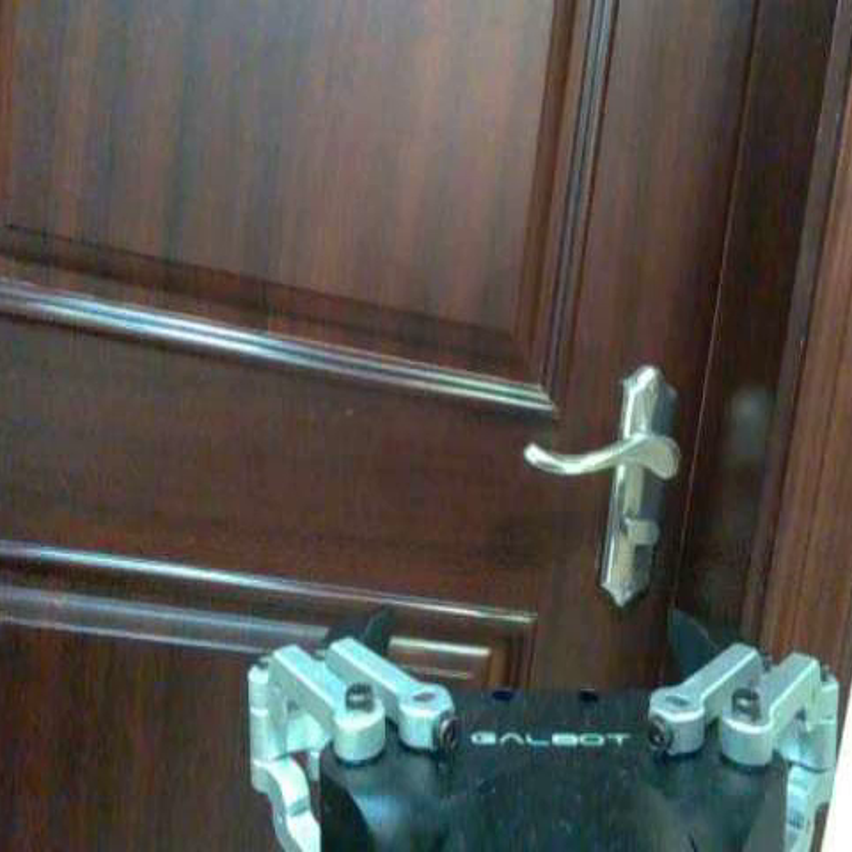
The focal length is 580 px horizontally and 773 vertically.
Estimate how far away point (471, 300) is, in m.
0.432
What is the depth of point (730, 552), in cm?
40.9
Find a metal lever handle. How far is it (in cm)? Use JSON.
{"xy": [650, 451], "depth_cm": 41.5}
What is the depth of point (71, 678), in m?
0.415
